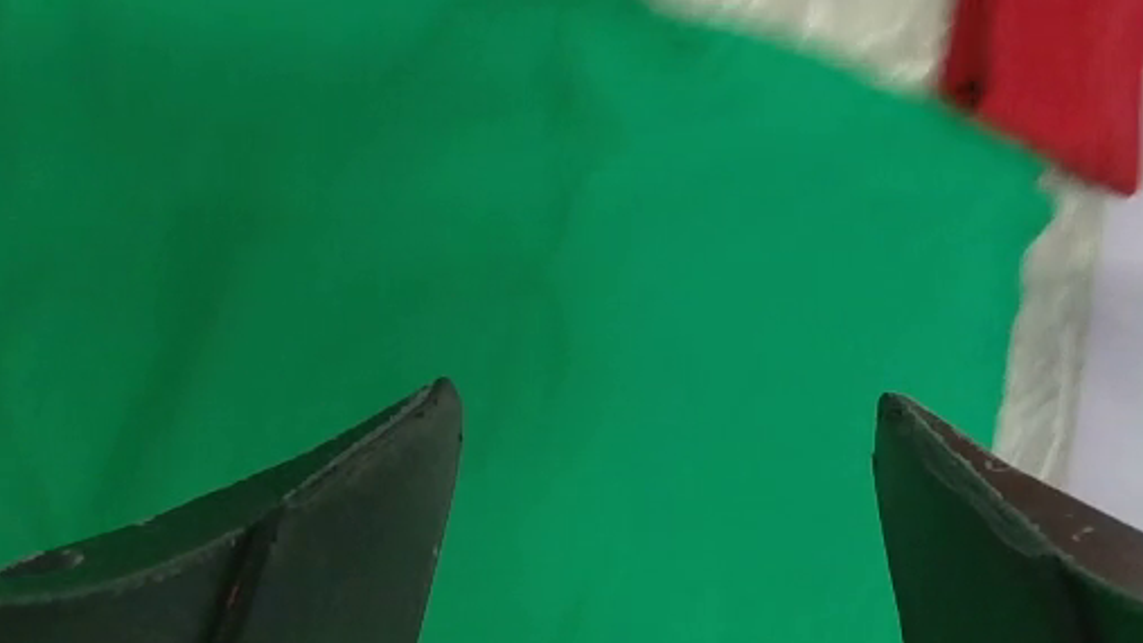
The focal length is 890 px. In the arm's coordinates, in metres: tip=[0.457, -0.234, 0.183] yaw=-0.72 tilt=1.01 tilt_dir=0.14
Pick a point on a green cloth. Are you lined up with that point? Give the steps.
Green cloth: at (346, 134)
Going straight down, the gripper lands at: (295, 290)
Error right in the picture: about 0.019 m
Error up in the picture: about 0.046 m
Picture right, in the arm's axes = (cos(yaw), sin(yaw)) = (cos(-0.72), sin(-0.72)) = (0.752, -0.659)
Picture up, in the arm's axes = (-sin(yaw), cos(yaw)) = (0.659, 0.752)
Move = error right * picture right + error up * picture up = 0.019 * (0.752, -0.659) + 0.046 * (0.659, 0.752) = (0.045, 0.022) m
Target = tip + move = (0.457, -0.234) + (0.045, 0.022) = (0.502, -0.212) m
Distance to move = sqrt(0.045^2 + 0.022^2) = 0.050 m
Lined up (within 0.02 m)? 0.050 >= 0.02, so no
